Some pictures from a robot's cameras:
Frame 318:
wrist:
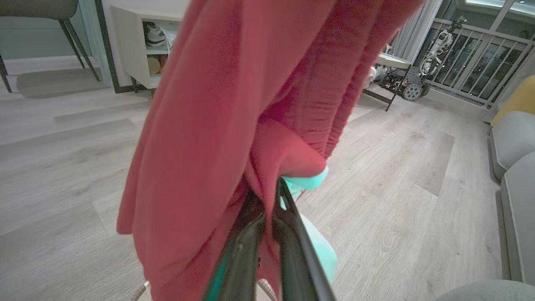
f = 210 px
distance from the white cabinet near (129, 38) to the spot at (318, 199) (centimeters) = 139
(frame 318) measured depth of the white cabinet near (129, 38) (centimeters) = 121
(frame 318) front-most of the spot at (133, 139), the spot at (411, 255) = spot at (411, 255)
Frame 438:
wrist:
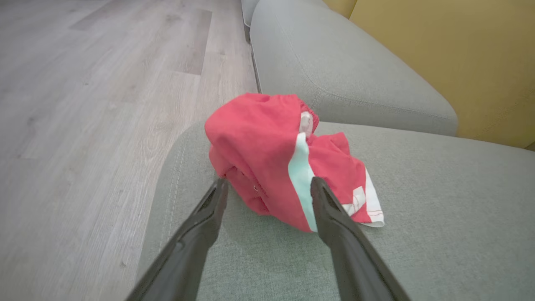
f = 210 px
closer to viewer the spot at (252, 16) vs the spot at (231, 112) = spot at (231, 112)
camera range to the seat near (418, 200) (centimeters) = 28
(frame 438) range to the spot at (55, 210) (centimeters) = 49
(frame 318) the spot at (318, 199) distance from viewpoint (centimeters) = 91
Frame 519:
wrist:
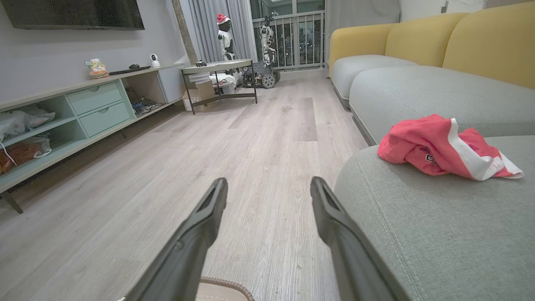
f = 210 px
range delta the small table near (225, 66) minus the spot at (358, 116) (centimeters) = 85
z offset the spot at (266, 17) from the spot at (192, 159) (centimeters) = 183
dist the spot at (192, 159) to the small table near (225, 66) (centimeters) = 129
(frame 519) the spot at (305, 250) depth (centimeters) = 68
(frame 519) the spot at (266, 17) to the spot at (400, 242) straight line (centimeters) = 361
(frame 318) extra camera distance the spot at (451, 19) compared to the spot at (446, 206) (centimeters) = 182
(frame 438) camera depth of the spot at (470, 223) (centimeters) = 27
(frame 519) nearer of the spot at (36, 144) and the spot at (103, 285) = spot at (103, 285)
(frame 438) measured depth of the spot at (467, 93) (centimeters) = 66
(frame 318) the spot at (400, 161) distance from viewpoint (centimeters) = 134
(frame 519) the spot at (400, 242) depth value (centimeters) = 28
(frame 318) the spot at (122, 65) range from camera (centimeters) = 139
